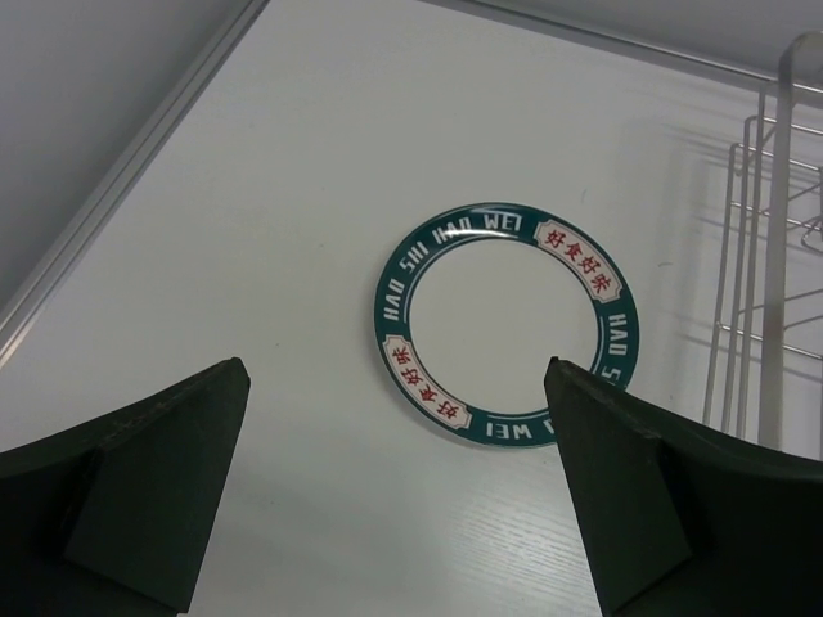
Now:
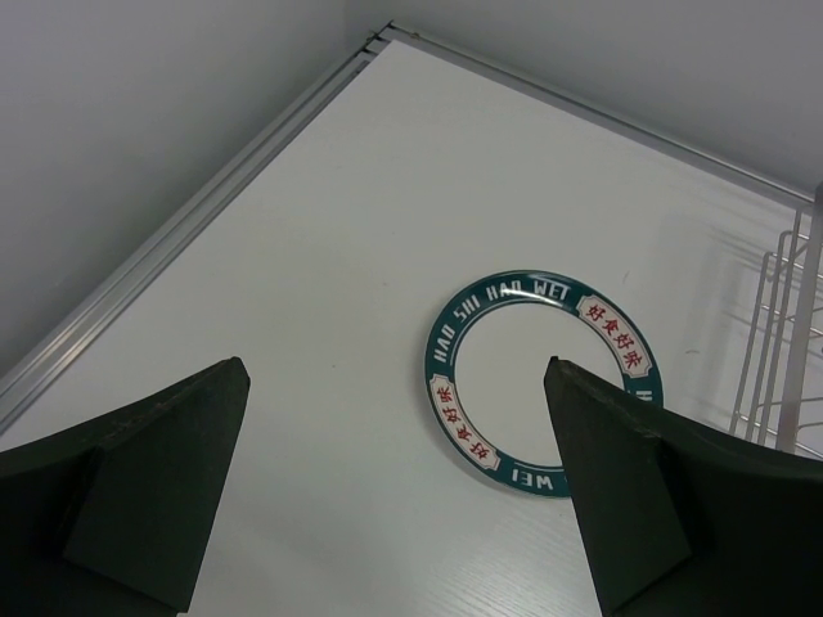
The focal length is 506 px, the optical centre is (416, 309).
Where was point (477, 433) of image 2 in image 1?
[443, 391]
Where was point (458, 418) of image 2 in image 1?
[420, 378]
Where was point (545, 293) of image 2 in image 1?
[498, 227]
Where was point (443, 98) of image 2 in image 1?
[359, 27]
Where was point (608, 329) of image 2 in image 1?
[571, 254]
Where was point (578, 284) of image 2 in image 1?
[532, 211]
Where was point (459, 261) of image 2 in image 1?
[400, 206]
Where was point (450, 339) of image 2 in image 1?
[400, 294]
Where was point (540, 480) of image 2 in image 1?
[517, 429]
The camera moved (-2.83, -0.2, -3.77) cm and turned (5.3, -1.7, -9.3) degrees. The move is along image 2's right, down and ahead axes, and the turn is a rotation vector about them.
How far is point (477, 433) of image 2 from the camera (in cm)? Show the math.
Match in image 1: (443, 391)
Lens distortion: small
Without the rotation = (443, 391) rotated by (-5.3, 1.7, 9.3) degrees = (441, 445)
Parallax in x = 441 - 477 = -36 px
Pixels from centre = 441 - 416 = 25 px
Depth = (focal length × move right - pixels from centre × move ahead) / parallax = (506 × (-2.83) - 25 × (-3.77)) / (-36) = (-1431.98 - (-94.25)) / (-36) = -1337.73 / (-36) = 37.2 cm
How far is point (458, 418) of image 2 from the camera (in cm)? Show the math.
Match in image 1: (420, 378)
Lens distortion: small
Without the rotation = (420, 378) rotated by (-5.3, 1.7, 9.3) degrees = (420, 427)
Parallax in x = 420 - 458 = -38 px
Pixels from centre = 420 - 416 = 4 px
Depth = (focal length × move right - pixels from centre × move ahead) / parallax = (506 × (-2.83) - 4 × (-3.77)) / (-38) = (-1431.98 - (-15.08)) / (-38) = -1416.9 / (-38) = 37.3 cm
